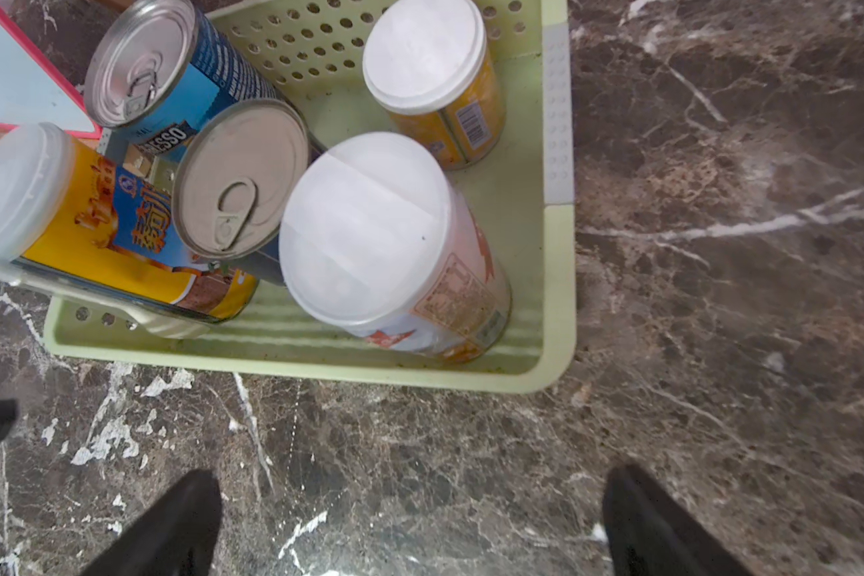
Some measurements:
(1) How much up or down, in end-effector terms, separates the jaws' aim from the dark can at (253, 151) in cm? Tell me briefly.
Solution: Target offset 3.1 cm up.
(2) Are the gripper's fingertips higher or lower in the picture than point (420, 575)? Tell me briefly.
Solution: In the picture, the gripper's fingertips appear higher than point (420, 575).
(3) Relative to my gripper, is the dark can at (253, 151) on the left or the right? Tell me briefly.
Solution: Left, as far as I can tell.
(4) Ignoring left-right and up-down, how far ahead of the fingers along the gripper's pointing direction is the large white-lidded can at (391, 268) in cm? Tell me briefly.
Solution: 6.3 cm.
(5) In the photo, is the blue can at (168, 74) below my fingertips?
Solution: No.
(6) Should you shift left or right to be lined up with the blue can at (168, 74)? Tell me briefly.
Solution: For the blue can at (168, 74), it's left.
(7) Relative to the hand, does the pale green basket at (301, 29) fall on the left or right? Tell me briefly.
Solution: Left, judging by the image.
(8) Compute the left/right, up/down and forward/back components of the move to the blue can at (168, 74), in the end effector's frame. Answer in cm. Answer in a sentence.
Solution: It's 13.4 cm left, 5.4 cm up and 19.6 cm forward in the gripper's frame.
